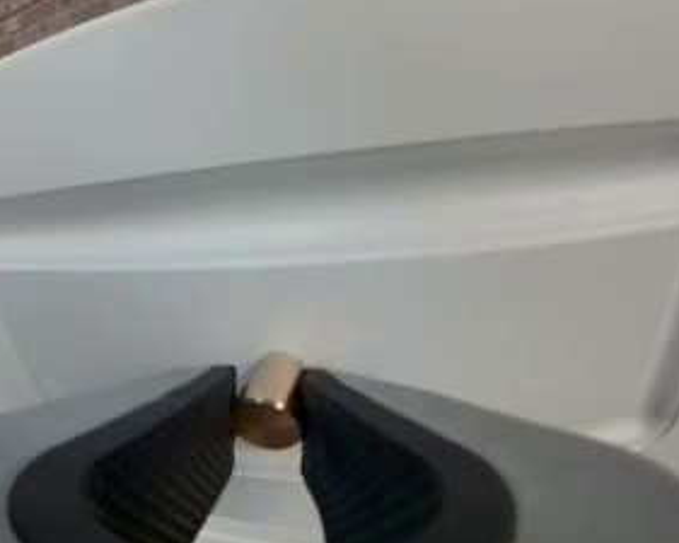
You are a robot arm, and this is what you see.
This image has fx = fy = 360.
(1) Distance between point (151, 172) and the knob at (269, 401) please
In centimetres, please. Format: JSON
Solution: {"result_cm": 7.3}
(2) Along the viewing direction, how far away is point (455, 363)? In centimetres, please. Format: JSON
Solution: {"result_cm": 12.0}
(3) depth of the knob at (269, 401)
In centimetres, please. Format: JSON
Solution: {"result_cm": 10.3}
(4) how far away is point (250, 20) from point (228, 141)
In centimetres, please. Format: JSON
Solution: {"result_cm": 3.2}
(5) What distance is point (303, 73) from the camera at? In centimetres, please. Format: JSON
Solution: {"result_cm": 8.0}
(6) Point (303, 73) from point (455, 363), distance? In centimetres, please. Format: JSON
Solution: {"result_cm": 9.9}
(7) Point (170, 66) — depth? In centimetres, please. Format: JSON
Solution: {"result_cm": 7.8}
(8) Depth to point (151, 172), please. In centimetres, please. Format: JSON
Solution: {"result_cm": 9.0}
